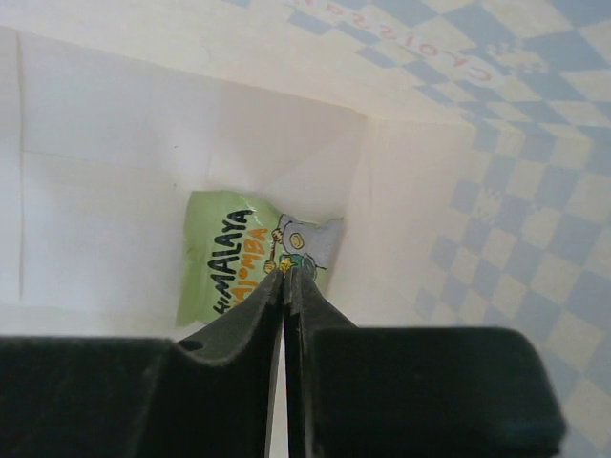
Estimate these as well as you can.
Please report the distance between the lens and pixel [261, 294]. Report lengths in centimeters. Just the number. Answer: 11.2
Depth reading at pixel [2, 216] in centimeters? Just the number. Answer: 23.3
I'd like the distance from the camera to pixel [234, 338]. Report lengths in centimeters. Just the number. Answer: 7.7
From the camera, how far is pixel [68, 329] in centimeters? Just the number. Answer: 25.0
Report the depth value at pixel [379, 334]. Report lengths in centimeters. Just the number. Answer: 3.6
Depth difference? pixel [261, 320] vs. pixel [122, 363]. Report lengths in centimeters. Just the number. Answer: 6.1
